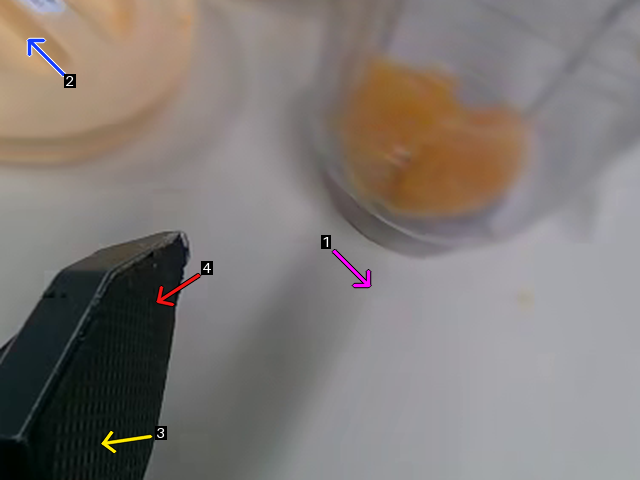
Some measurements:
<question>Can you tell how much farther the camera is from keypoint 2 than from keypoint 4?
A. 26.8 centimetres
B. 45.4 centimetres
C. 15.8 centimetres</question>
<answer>C</answer>
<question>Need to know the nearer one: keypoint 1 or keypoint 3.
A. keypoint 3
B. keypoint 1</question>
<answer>A</answer>
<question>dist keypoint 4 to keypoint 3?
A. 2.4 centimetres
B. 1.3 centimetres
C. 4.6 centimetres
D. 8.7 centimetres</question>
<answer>A</answer>
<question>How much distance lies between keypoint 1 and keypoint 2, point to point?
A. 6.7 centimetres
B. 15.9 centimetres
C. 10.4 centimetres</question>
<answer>B</answer>
